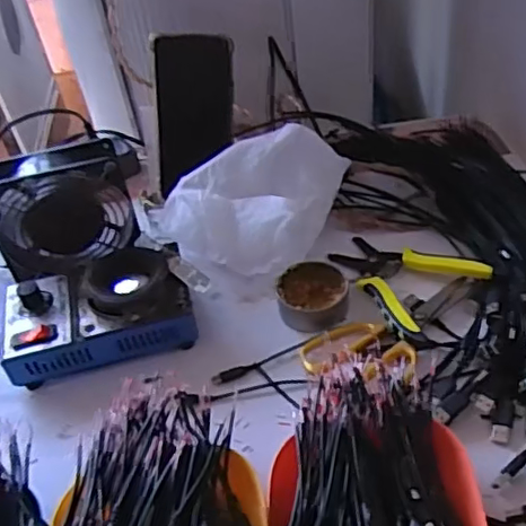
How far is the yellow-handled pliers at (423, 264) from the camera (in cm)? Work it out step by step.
Edge pixels: (334, 253), (421, 342)
Real span across the view ≈ 11.6 cm
Span in the image = √((421 − 334)² + (342 − 253)²) = 124 px
Focal length ≈ 660 px
Depth = focal length × real span ÷ span in the image = 660 × 11.6 ÷ 124 = 61.7 cm
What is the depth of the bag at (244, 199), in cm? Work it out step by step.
Edge pixels: (309, 128), (195, 263)
Real span across the view ≈ 17.3 cm
Span in the image = √((309 − 195)² + (263 − 128)²) = 177 px
Depth = focal length × real span ÷ span in the image = 660 × 17.3 ÷ 177 = 64.5 cm
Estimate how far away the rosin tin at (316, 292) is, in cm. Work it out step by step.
Edge pixels: (276, 294), (349, 294)
Real span across the view ≈ 6.6 cm
Span in the image = 349 − 276 = 73 px
Depth = focal length × real span ÷ span in the image = 660 × 6.6 ÷ 73 = 59.7 cm
